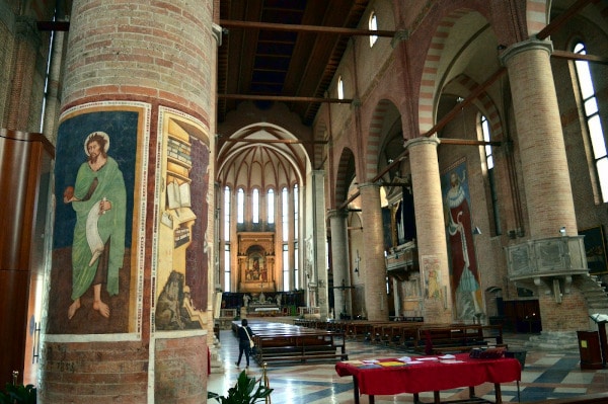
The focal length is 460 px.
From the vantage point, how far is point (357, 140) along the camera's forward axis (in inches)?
796

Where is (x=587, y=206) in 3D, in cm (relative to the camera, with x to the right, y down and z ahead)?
(848, 12, 1388)

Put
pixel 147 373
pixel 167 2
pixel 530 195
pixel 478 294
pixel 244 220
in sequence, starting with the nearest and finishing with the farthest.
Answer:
1. pixel 147 373
2. pixel 167 2
3. pixel 530 195
4. pixel 478 294
5. pixel 244 220

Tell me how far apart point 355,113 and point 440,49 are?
21.5 ft

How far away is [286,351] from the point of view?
1032cm

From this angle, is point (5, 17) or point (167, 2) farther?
point (5, 17)

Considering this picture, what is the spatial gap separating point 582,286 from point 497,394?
5.40 metres

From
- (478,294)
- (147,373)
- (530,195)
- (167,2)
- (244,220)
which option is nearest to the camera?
(147,373)

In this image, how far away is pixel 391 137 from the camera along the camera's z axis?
22609mm

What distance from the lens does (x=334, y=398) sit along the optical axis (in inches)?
233

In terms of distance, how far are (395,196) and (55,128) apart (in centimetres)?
1564

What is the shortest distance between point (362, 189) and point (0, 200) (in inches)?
579

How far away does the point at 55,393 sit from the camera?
3824 millimetres

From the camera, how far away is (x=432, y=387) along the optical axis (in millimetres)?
4504

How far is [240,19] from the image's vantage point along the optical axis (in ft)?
66.6

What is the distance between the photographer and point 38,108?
471 inches

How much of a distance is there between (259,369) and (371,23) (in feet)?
47.6

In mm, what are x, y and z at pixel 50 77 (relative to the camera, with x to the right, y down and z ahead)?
(-6892, -3384, 12586)

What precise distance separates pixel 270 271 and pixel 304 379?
30.8 m

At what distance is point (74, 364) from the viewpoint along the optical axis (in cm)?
380

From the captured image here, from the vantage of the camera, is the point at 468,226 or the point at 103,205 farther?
the point at 468,226

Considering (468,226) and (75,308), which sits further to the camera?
(468,226)

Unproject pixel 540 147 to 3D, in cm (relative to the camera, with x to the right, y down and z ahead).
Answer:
(479, -111, 938)
